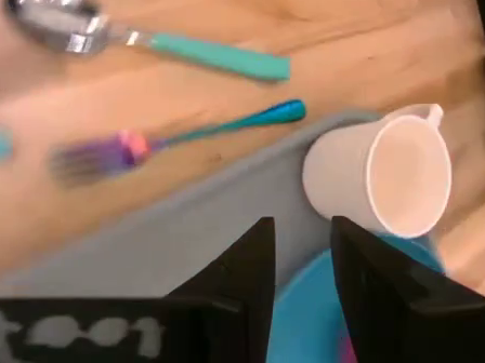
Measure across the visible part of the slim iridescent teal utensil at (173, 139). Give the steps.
Physical span ≈ 20.3 cm
Edge pixels: (52, 171), (304, 105)
Span in pixels = √((304 − 52)² + (171 − 105)²) = 260 px
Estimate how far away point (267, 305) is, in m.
0.080
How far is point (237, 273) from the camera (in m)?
0.068
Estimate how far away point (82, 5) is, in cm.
24.0
